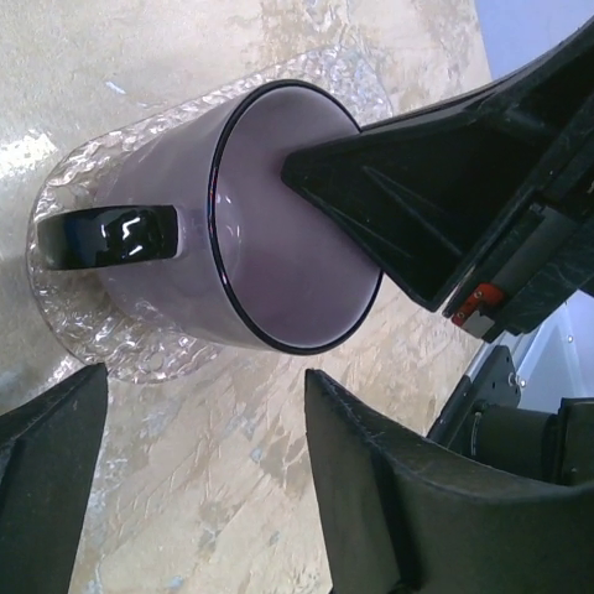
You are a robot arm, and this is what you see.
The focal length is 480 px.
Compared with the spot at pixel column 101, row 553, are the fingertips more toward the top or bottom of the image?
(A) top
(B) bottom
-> A
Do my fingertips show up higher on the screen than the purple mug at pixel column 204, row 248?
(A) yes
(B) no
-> B
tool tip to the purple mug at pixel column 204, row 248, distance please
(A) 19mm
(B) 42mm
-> B
